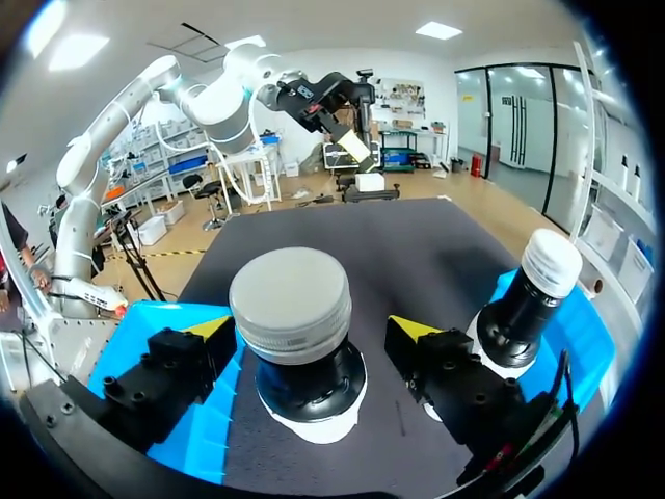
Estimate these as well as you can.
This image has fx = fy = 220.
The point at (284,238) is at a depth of 0.481 m.
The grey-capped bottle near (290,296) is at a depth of 0.064 m.
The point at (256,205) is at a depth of 2.759 m.
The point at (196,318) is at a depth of 0.221 m.
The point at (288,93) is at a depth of 0.282 m.
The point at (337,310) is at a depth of 0.061 m.
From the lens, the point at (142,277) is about 1.393 m away.
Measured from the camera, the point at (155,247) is 2.010 m away.
